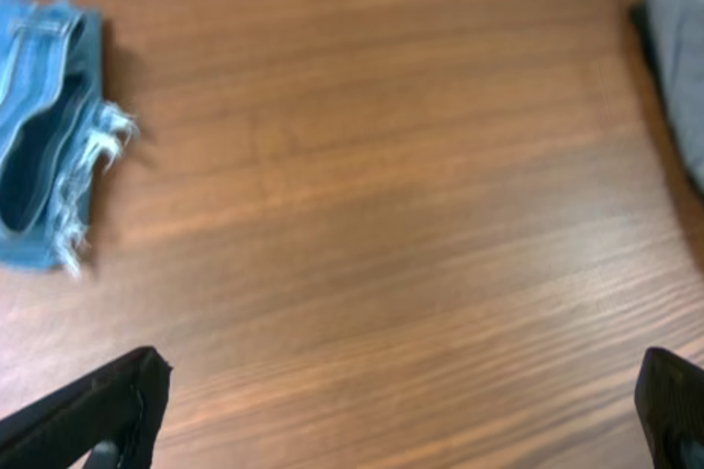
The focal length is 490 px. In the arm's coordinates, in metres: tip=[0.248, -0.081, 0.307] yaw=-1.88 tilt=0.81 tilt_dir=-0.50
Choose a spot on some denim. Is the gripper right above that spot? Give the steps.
Denim: pixel (21, 122)
Spot straight below the gripper: (327, 370)
Offset right in the image ≈ -0.225 m
Offset up in the image ≈ 0.162 m
Image right, in the arm's axes = (cos(yaw), sin(yaw)) = (cos(-1.88), sin(-1.88)) = (-0.304, -0.953)
Image up, in the arm's axes = (-sin(yaw), cos(yaw)) = (0.953, -0.304)
Move = offset right × image right + offset up × image up = -0.225 × (-0.304, -0.953) + 0.162 × (0.953, -0.304) = (0.223, 0.165) m
Target = tip + move = (0.248, -0.081) + (0.223, 0.165) = (0.471, 0.084) m
Distance to move = √(0.223² + 0.165²) = 0.277 m
Lined up (within 0.02 m)? 0.277 ≥ 0.02, so no
